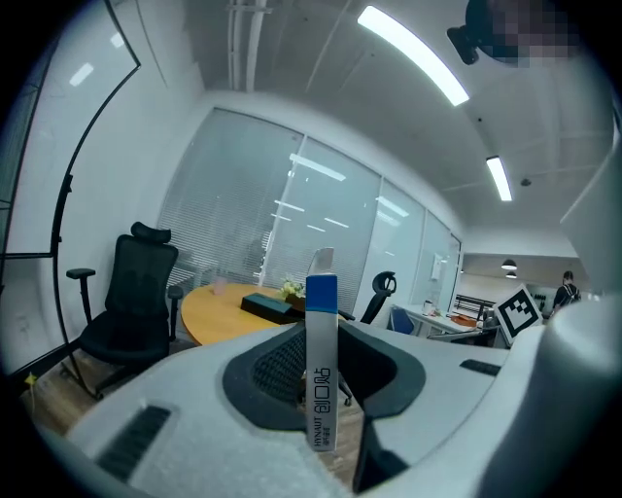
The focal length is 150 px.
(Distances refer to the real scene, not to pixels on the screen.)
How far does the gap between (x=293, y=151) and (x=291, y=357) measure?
169.9 centimetres

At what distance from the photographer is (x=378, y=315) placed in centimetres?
177.3

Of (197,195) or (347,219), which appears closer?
(197,195)

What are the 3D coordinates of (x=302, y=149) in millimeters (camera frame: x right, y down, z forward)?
(-133, -1069, 1395)

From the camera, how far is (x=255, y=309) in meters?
0.695

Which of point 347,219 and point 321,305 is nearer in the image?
point 321,305

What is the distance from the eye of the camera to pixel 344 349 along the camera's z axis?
86 millimetres

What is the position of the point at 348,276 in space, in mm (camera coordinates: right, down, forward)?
(372, 311, 1599)

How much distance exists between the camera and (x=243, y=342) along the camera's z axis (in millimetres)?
65

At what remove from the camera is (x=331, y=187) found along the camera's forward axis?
4.984 ft

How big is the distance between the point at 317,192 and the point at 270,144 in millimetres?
698

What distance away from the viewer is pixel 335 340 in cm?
9.3

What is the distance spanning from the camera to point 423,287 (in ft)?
7.038

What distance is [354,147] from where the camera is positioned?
5.284ft

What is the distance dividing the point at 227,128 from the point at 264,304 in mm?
1680

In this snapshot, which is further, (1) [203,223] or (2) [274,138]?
(2) [274,138]

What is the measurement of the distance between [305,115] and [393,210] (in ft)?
5.391

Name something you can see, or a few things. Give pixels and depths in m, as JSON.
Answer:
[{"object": "bandage box", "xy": [322, 360], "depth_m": 0.089}]
